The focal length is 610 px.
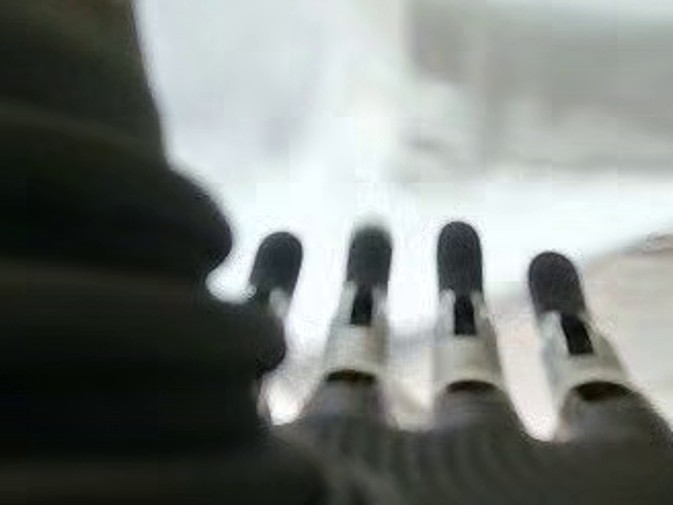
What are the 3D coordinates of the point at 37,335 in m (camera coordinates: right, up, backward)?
(-0.024, -0.007, -0.051)

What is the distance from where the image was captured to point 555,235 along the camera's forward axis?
37.8 centimetres

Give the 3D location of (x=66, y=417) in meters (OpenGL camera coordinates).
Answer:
(-0.022, -0.013, -0.052)

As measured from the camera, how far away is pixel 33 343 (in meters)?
0.050

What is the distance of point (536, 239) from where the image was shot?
375 millimetres

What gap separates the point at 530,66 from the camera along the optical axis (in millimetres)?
359

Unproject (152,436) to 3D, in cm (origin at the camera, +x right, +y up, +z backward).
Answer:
(-1.6, -1.6, -5.5)

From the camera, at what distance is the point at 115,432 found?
2.12 inches

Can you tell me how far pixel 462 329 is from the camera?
0.370 ft

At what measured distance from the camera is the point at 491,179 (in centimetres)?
34.7

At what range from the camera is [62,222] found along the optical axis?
0.057 m

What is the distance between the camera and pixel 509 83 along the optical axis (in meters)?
0.353
